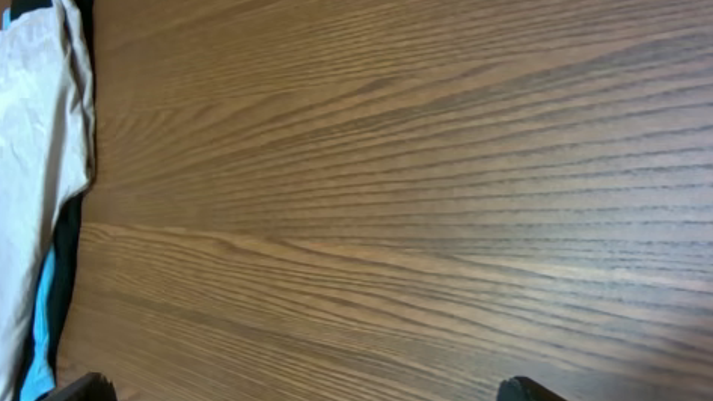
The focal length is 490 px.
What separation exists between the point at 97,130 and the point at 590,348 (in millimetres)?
546

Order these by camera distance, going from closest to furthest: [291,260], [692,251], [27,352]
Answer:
[692,251]
[291,260]
[27,352]

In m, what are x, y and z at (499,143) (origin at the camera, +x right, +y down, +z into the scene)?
(0.085, -0.033, 0.306)

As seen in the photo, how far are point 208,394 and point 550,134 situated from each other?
0.331 meters

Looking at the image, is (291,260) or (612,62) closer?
(612,62)

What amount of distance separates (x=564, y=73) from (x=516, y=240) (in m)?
0.098

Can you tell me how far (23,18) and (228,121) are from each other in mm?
450

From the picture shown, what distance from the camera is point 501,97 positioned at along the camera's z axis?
1.016 ft

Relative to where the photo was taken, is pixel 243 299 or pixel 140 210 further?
pixel 140 210

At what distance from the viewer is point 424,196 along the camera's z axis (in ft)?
1.069

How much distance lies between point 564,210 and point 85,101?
53.3 cm

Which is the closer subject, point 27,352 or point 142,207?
point 142,207

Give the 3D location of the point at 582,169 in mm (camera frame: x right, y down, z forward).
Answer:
(122, -16, 280)

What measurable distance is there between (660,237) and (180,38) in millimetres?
447

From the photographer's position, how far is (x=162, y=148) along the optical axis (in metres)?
0.484

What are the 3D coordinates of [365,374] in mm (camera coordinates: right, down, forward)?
(6, 118, 329)

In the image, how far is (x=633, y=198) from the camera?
10.45 inches

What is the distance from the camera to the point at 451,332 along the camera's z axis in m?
0.303

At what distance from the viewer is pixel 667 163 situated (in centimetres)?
26.0

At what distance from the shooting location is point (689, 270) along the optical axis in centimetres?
24.9

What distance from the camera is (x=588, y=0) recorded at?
0.958ft

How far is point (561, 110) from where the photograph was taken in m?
0.290

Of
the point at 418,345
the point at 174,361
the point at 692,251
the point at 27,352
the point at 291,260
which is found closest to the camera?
the point at 692,251
